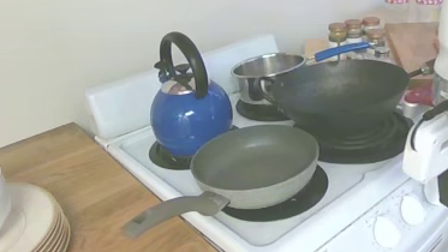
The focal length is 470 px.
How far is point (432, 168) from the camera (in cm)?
59.0
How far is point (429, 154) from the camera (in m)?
0.572
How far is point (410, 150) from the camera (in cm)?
58.8
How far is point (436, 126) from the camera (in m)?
0.573
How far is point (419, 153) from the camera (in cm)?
57.7
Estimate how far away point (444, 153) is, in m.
0.595
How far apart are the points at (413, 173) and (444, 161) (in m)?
0.046
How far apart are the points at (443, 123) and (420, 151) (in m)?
0.046
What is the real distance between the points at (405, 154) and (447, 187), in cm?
12.6
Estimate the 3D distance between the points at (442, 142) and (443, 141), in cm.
0.2
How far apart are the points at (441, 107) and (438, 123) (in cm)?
1.9
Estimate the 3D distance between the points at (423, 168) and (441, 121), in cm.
6.2
